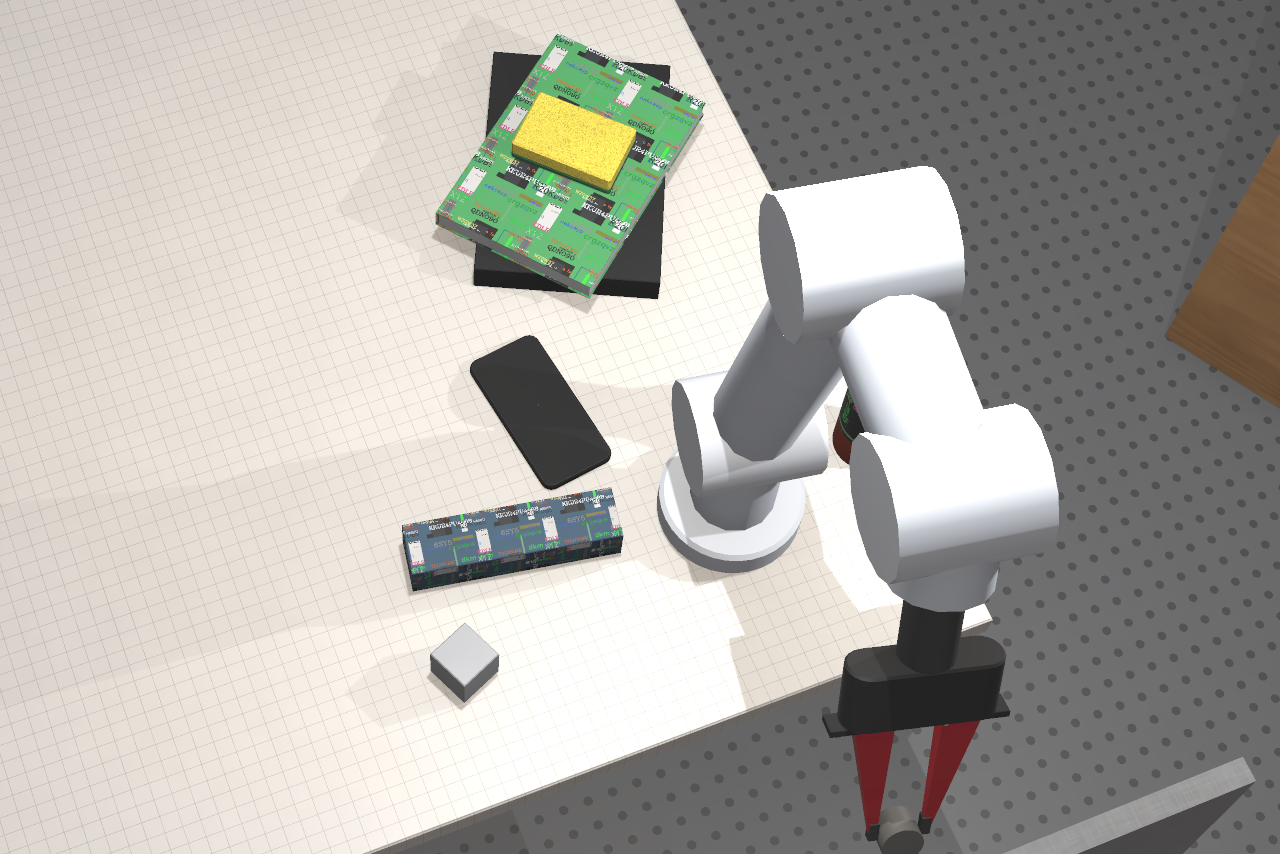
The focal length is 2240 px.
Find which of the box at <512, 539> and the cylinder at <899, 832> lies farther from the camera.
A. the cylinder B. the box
B. the box
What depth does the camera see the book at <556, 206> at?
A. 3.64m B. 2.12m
B. 2.12m
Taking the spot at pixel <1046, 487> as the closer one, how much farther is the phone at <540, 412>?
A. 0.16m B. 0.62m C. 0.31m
B. 0.62m
